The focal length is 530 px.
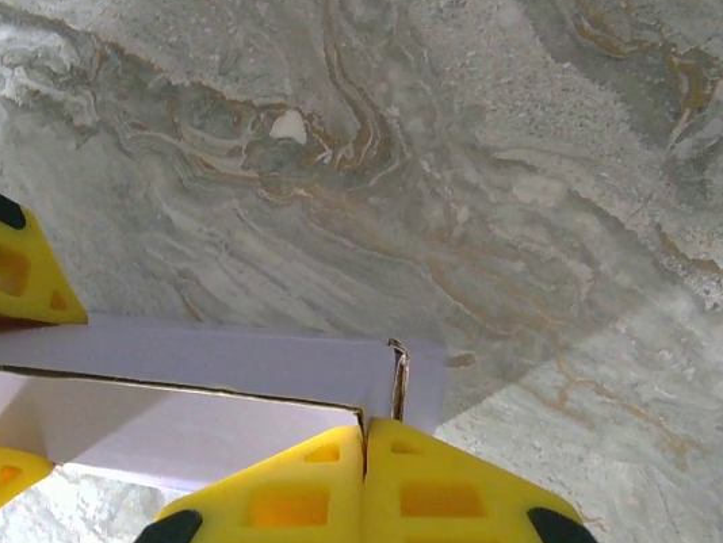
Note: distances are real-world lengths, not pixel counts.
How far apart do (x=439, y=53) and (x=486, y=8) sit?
3.3 centimetres

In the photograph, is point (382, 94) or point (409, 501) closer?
point (409, 501)

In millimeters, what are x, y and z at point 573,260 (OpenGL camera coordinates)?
(99, 5, -247)

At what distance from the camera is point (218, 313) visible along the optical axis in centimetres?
28.3

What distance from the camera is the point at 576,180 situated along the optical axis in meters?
0.250

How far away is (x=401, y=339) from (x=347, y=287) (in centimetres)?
3.7

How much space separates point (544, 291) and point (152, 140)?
0.231 metres

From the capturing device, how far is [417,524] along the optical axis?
0.205 feet

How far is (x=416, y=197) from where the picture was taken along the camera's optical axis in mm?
266

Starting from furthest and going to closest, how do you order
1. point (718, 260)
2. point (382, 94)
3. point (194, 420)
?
point (382, 94), point (718, 260), point (194, 420)

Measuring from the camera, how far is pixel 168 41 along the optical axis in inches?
12.10

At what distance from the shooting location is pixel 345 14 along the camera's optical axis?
0.285 meters

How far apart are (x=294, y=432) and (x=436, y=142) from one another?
195 mm

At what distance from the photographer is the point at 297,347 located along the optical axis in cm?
11.5

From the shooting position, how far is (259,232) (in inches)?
11.11

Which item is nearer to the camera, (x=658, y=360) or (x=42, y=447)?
(x=42, y=447)

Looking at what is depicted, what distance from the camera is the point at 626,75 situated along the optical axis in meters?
0.250

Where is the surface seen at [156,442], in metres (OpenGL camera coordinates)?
(-0.046, -0.038, -0.120)

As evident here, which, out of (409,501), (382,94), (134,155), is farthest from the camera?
(134,155)

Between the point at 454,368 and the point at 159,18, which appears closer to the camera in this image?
the point at 454,368

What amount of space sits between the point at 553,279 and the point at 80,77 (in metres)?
0.299

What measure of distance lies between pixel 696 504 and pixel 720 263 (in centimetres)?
10.4

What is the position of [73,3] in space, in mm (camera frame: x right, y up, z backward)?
(-183, 170, -326)
